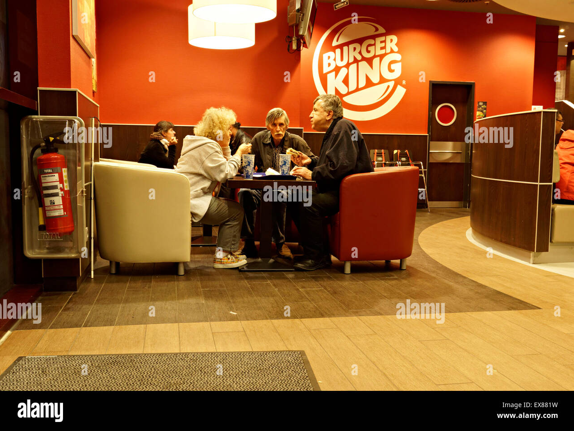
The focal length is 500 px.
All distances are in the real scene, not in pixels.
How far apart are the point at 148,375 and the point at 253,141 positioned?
347cm

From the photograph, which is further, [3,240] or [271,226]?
[271,226]

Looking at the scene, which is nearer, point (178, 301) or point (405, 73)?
point (178, 301)

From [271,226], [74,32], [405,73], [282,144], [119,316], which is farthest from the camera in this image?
[405,73]

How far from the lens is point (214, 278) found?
396 centimetres

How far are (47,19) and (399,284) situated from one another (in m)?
3.17

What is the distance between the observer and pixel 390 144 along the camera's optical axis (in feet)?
30.9

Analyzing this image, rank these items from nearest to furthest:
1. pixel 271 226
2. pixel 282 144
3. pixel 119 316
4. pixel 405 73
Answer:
pixel 119 316
pixel 271 226
pixel 282 144
pixel 405 73

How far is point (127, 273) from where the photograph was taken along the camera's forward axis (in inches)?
161

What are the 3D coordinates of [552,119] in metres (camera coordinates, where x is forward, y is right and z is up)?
(4.47, 2.36, 0.85)

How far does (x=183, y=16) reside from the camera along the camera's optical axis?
786 centimetres

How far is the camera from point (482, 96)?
979 centimetres

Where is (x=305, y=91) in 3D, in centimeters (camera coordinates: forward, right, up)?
(912, 33, 224)

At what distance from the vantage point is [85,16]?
14.0ft

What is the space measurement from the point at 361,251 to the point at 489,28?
7520 millimetres

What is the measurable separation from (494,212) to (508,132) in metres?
0.84

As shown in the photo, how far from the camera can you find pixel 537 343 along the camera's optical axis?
8.63 feet

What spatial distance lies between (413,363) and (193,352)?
104cm

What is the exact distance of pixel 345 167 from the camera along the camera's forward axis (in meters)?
4.04

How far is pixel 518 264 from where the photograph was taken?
468cm

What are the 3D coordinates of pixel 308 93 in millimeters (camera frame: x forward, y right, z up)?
(9132, 383, 2198)

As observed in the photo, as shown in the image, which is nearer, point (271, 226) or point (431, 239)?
point (271, 226)

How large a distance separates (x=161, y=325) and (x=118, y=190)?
1402 mm
